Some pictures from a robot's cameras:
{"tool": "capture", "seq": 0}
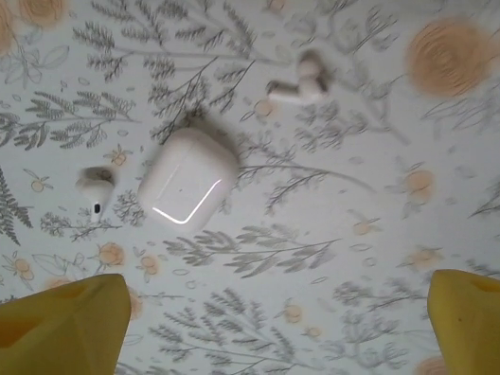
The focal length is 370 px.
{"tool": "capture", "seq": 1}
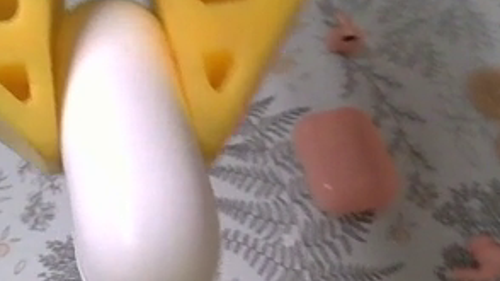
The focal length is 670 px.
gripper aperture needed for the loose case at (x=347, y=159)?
~4.8 centimetres
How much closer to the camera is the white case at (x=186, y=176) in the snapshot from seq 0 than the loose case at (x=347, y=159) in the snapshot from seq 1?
13.7 centimetres
